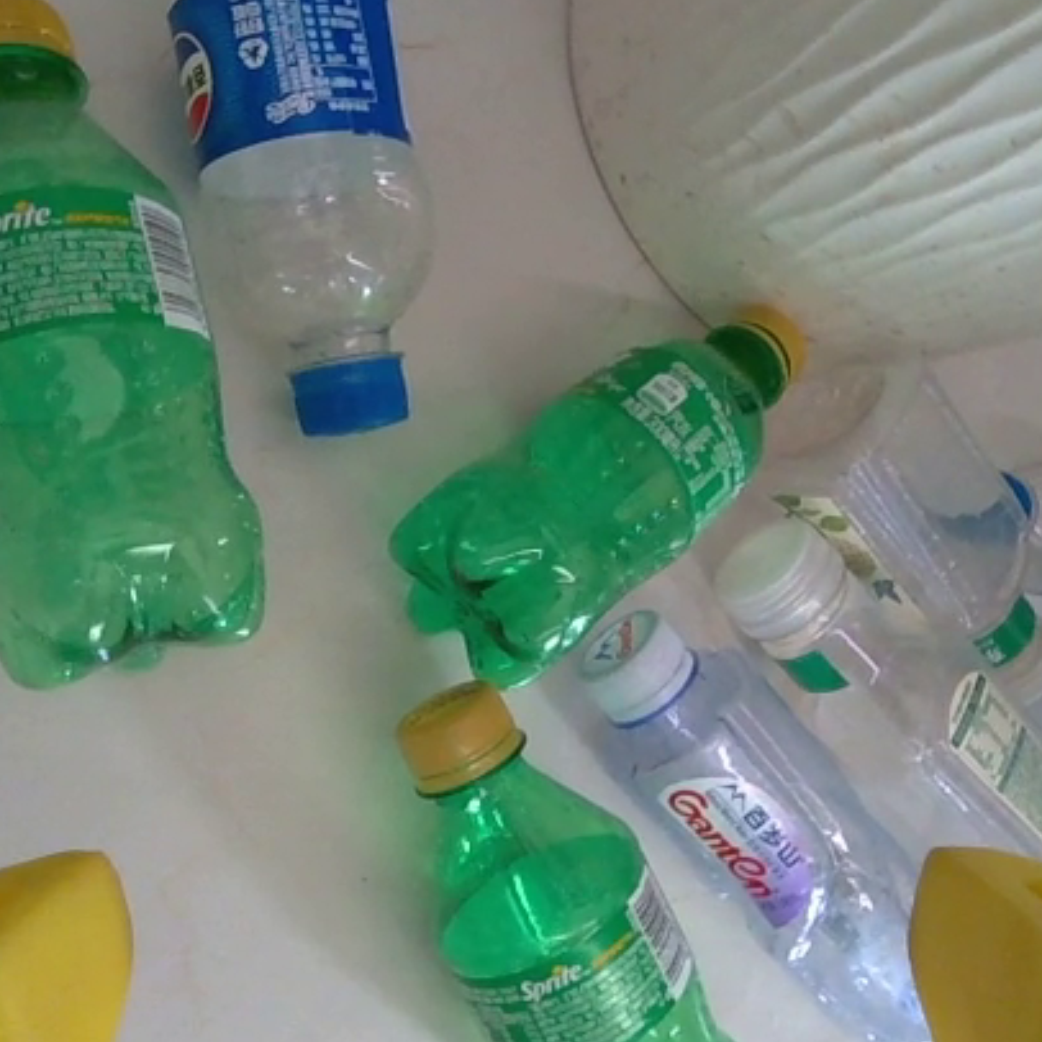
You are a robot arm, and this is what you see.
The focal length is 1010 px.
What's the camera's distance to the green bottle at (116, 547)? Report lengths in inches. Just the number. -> 8.0
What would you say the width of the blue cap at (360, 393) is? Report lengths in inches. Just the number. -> 0.8
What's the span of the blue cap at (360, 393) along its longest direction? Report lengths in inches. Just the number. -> 1.1
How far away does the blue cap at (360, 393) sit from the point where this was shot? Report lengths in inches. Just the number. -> 10.4
